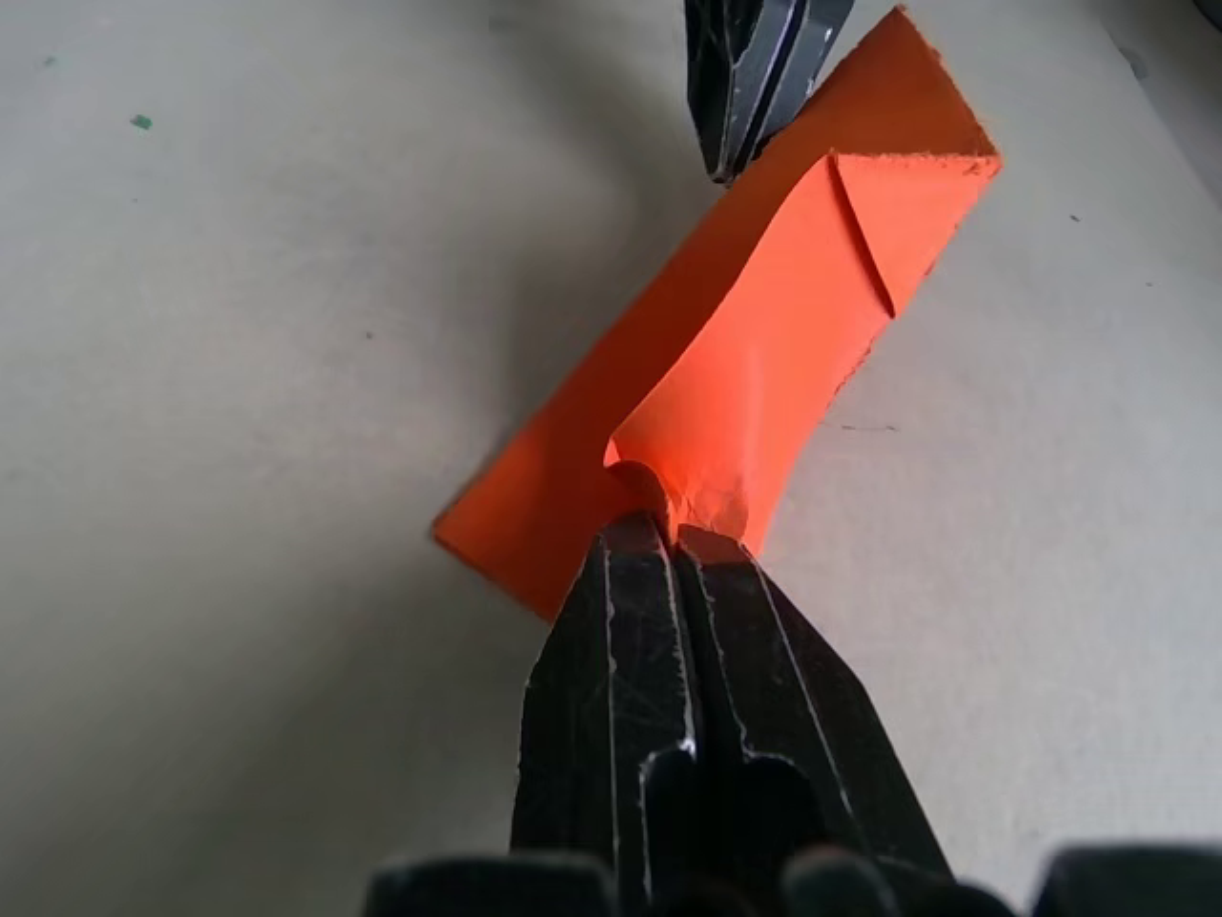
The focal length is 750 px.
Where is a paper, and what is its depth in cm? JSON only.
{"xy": [684, 419], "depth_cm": 10.5}
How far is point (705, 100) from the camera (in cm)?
14.2
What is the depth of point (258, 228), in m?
0.11
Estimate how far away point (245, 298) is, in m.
0.11
